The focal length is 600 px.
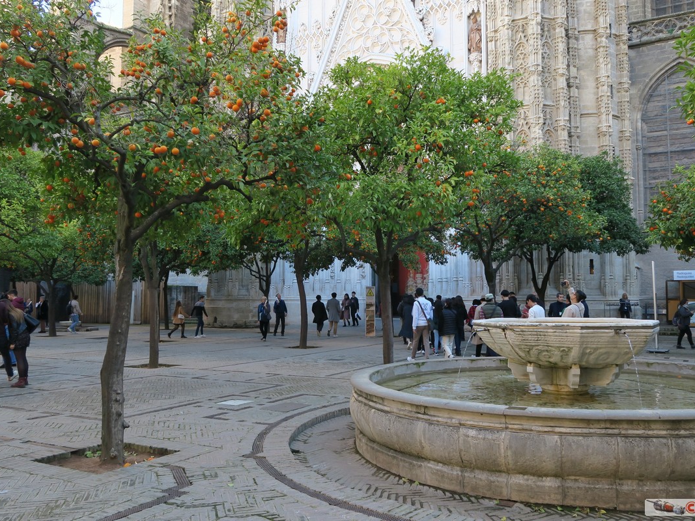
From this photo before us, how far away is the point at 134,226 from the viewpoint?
689 centimetres

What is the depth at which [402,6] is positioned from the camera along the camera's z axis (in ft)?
99.3

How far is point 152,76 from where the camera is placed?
6.71 meters

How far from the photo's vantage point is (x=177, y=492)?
5107 millimetres

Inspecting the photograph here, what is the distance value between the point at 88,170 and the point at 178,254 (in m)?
17.6

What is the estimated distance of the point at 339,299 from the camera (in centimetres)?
3280

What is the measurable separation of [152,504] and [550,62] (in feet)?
87.9

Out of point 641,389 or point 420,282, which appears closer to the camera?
point 641,389

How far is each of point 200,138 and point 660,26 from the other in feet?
107

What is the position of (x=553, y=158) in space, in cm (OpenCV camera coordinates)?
(710, -351, 2038)

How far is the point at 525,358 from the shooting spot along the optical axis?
599cm

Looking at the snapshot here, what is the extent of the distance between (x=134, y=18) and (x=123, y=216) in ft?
7.52

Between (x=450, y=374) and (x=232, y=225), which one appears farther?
(x=232, y=225)

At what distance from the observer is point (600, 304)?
25.9 metres

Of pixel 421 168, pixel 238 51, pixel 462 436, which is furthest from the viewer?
pixel 421 168

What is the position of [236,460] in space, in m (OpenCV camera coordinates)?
(-1.10, 1.99, 6.07)

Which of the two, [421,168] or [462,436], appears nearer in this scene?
[462,436]

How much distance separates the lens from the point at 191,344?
72.4 feet

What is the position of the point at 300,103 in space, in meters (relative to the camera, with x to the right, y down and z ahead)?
(-0.62, -2.09, 8.10)

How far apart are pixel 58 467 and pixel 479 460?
157 inches

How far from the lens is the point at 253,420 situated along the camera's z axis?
26.4ft

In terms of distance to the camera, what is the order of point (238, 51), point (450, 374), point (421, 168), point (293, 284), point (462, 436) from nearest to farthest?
point (462, 436), point (238, 51), point (450, 374), point (421, 168), point (293, 284)

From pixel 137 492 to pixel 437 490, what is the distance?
2507mm
